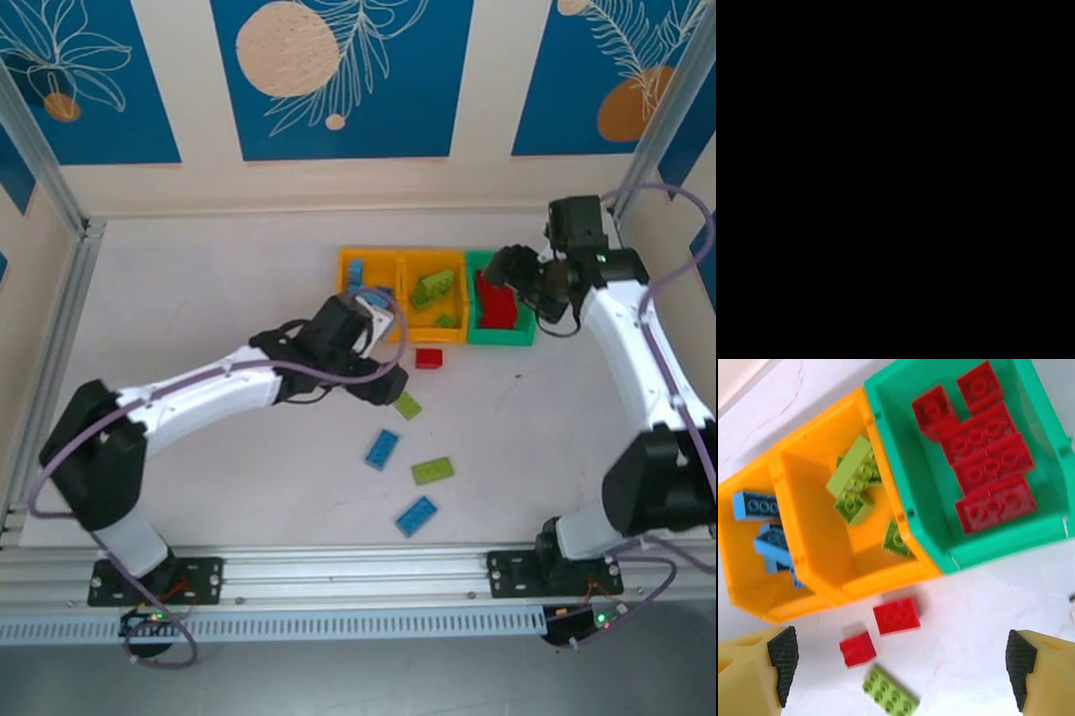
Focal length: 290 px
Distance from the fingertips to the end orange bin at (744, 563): 32 centimeters.
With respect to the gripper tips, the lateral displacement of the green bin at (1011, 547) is 9 centimeters right.
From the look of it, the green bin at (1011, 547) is 24 centimeters from the camera.
